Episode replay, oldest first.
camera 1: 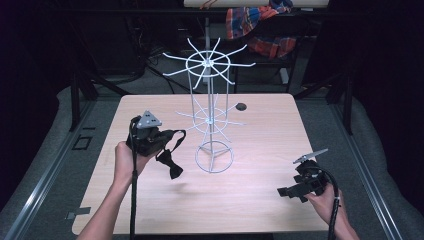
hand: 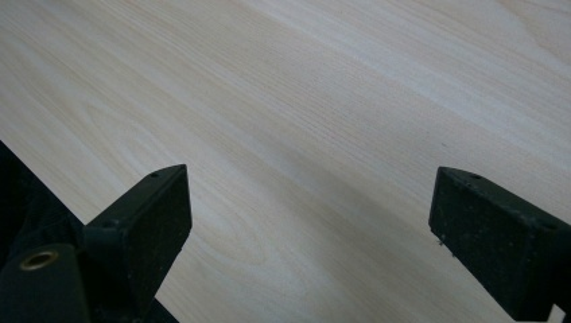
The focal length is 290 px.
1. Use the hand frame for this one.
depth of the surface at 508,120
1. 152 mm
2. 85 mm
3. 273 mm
1.
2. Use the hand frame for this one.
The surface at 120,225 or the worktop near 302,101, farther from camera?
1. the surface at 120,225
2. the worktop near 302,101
2.
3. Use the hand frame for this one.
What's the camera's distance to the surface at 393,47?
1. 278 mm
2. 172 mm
2.
